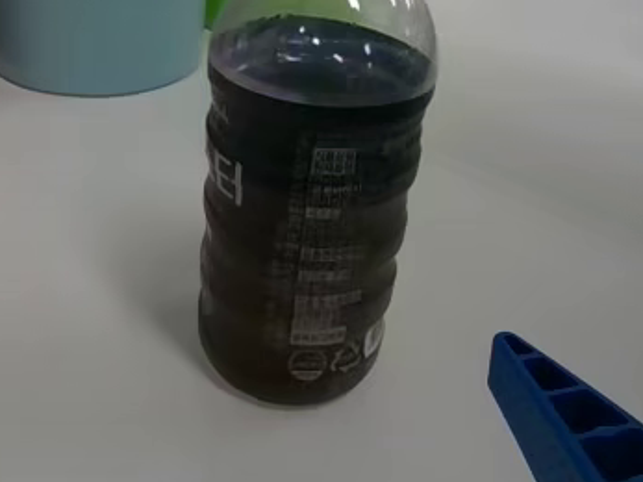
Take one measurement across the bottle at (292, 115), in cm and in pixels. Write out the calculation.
Physical size ≈ 6.3 cm
Opposite edges: (210, 113), (421, 120)
Size in the image = √((421 − 210)² + (120 − 113)²) = 211 px
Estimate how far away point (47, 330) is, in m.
0.28
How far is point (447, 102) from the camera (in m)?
0.47
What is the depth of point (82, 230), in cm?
33.9
